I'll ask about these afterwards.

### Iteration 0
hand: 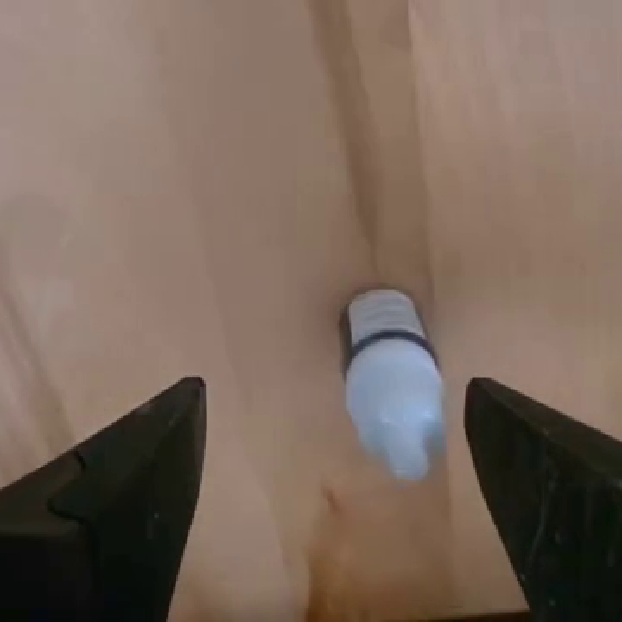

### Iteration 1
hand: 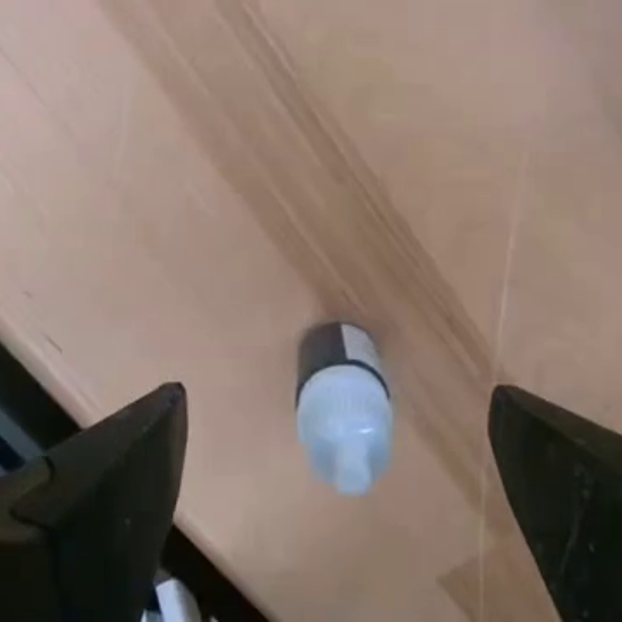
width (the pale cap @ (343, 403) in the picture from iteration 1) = 15 millimeters
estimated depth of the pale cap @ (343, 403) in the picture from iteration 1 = 92 millimeters
